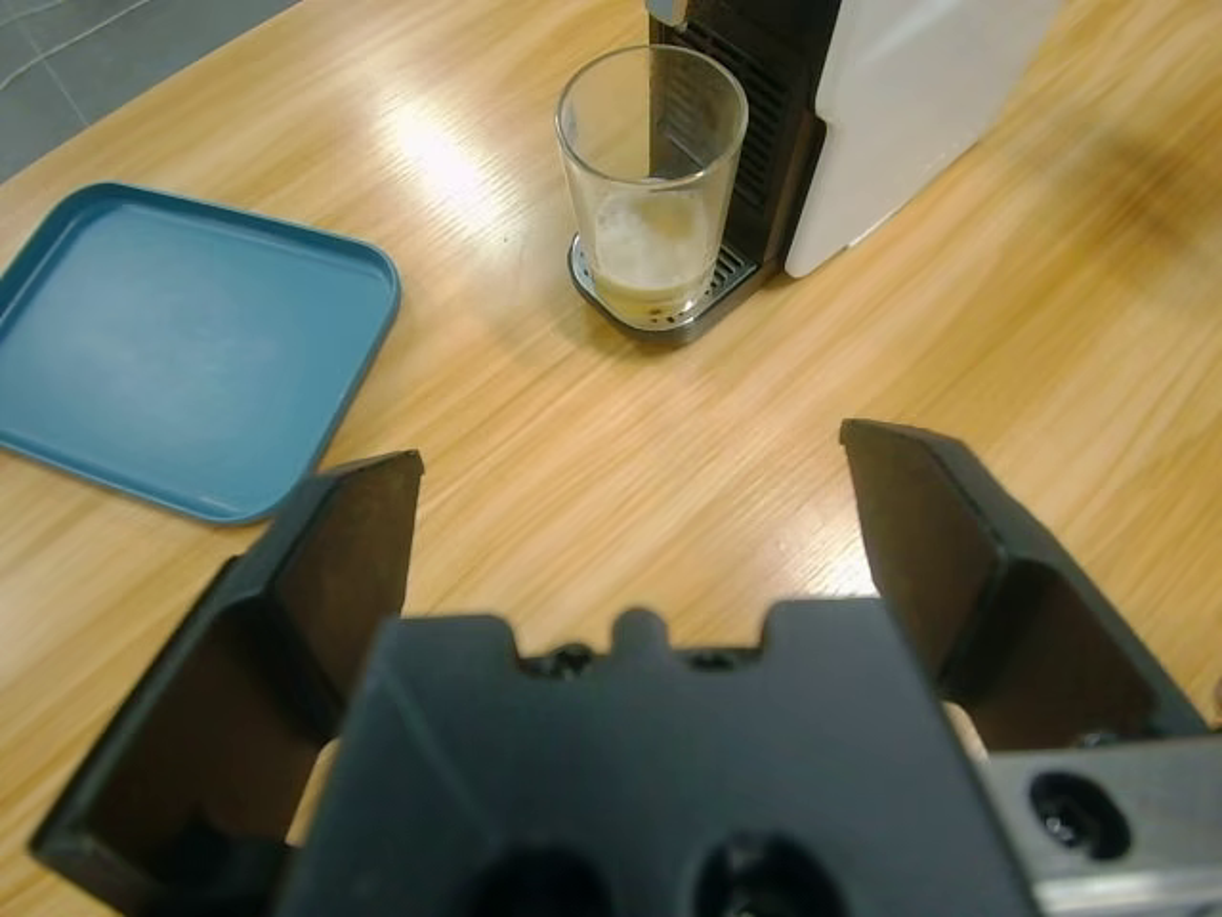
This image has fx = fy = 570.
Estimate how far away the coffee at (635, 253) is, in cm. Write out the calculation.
Actual span ≈ 5.5 cm
Opposite edges: (592, 253), (715, 253)
Apparent span = 715 - 592 = 123 px
Depth = focal length * actual span / apparent span = 570 * 5.5 / 123 = 25.5 cm
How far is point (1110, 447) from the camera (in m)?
0.277
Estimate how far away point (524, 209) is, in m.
0.331
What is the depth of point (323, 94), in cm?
36.6
